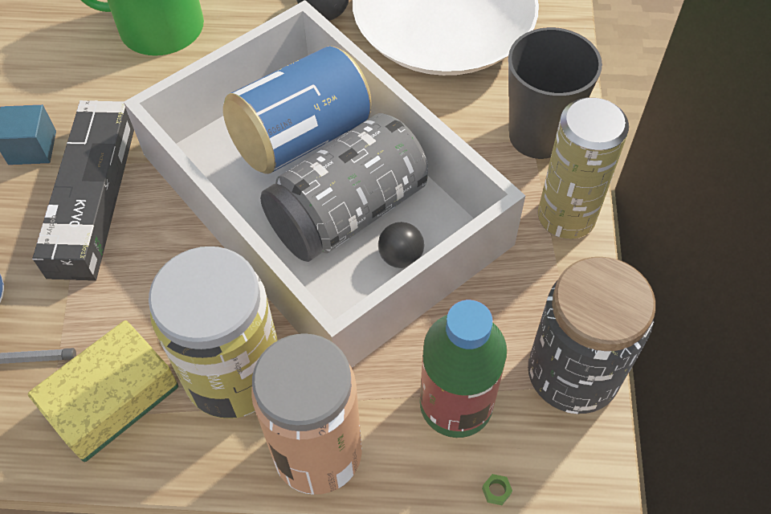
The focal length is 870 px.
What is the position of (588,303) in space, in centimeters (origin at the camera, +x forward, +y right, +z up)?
(59.7, 14.0, -3.2)

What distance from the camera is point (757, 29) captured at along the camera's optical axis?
1.091 m

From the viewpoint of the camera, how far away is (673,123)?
4.725 feet

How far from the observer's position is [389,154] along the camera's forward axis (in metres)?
0.731

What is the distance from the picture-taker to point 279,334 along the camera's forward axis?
2.386 ft

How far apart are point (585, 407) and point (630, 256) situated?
3.540ft

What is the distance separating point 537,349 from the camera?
657 millimetres

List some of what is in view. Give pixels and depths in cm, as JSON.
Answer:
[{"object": "sponge", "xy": [104, 390], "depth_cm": 66.0}]

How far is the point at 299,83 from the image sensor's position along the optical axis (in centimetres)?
71.8

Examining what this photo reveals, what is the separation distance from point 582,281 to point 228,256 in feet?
0.813

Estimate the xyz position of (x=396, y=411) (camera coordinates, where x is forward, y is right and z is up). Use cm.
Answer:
(69.1, 0.9, -12.3)

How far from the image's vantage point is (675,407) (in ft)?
4.458

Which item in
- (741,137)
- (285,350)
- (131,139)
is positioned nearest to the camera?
(285,350)

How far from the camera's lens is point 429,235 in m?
0.774

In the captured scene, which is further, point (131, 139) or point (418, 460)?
point (131, 139)

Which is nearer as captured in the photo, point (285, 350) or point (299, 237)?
point (285, 350)

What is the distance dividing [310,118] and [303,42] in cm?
16.9

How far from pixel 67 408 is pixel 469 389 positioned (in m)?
0.303
